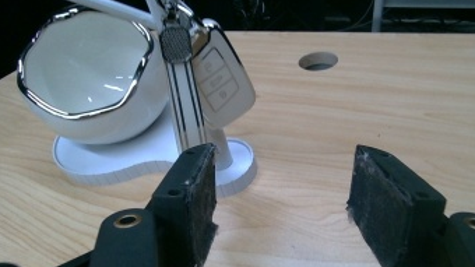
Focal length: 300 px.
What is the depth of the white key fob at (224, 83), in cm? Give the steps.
Physical size ≈ 6.5 cm
Endpoints: (208, 20), (233, 119)
Size in the image = sqrt((233 - 208)^2 + (119 - 20)^2) = 102 px
Distance from the camera = focal length * physical size / size in the image = 300 * 6.5 / 102 = 19.1 cm
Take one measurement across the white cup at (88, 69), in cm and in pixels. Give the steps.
Physical size ≈ 13.1 cm
Endpoints: (43, 28), (149, 125)
Size in the image = sqrt((149 - 43)^2 + (125 - 28)^2) = 144 px
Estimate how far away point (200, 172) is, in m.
0.086
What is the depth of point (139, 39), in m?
0.306
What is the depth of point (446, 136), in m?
0.260
